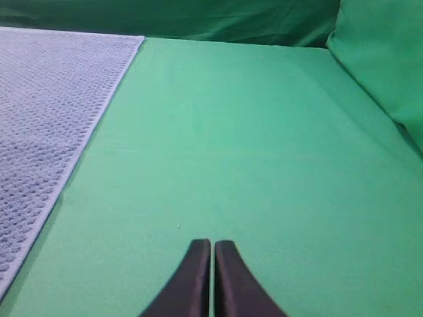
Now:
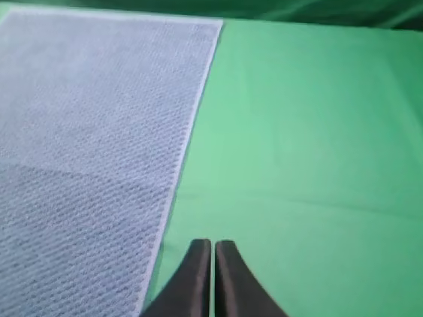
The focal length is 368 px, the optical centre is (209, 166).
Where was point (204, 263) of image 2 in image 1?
on the gripper
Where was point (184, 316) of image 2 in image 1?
on the gripper
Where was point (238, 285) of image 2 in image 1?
on the gripper
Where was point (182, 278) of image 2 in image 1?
on the gripper
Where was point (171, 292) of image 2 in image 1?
on the gripper
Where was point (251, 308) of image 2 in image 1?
on the gripper
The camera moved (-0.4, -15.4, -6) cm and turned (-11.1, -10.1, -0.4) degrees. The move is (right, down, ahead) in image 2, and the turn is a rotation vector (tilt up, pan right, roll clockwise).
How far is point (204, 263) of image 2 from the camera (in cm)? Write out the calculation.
Same point in image 1: it moves with the camera, so can't triangulate
Depth by eye ≈ 10.0 cm
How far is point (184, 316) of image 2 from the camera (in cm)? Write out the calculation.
Same point in image 1: it moves with the camera, so can't triangulate
Depth by eye ≈ 7.6 cm
